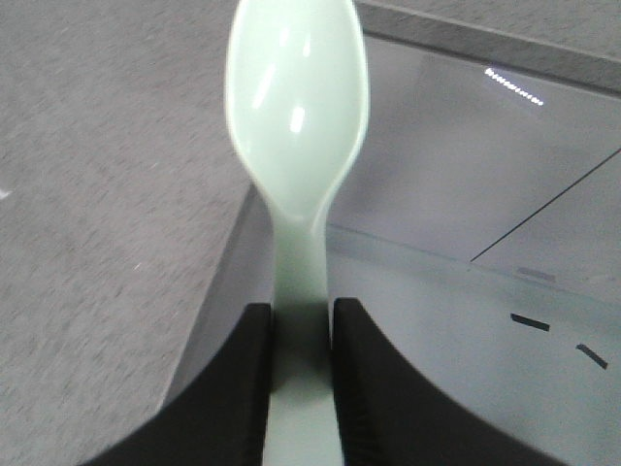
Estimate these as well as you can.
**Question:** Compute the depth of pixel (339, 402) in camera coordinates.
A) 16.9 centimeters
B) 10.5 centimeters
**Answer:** B) 10.5 centimeters

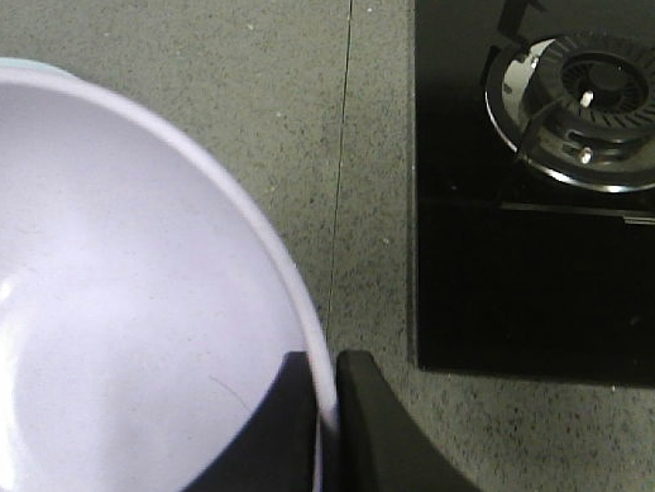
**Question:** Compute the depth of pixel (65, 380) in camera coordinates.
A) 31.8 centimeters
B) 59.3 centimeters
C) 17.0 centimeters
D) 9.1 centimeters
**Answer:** C) 17.0 centimeters

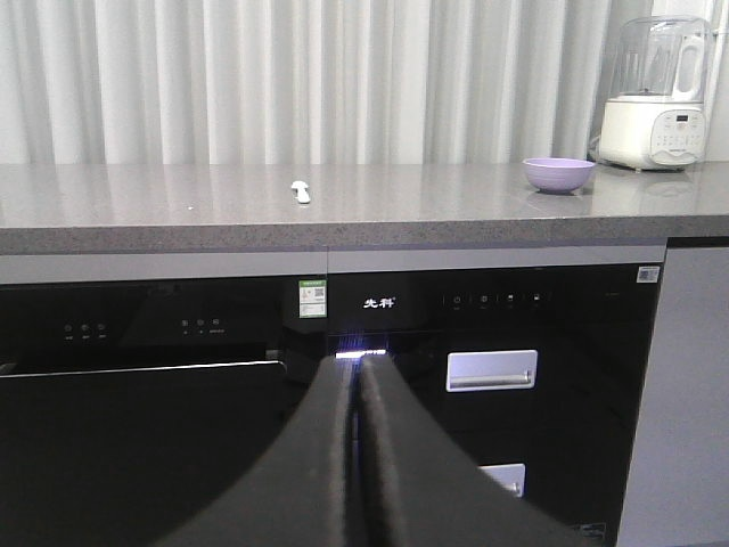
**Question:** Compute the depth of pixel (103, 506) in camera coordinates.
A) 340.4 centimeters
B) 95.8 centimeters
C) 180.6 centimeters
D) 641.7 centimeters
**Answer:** B) 95.8 centimeters

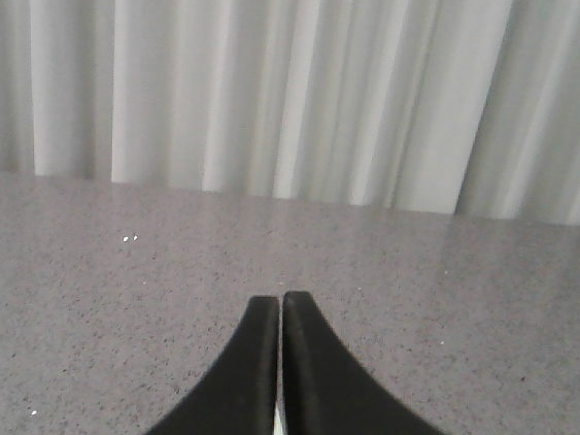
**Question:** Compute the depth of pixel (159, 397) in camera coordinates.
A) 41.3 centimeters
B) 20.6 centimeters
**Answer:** A) 41.3 centimeters

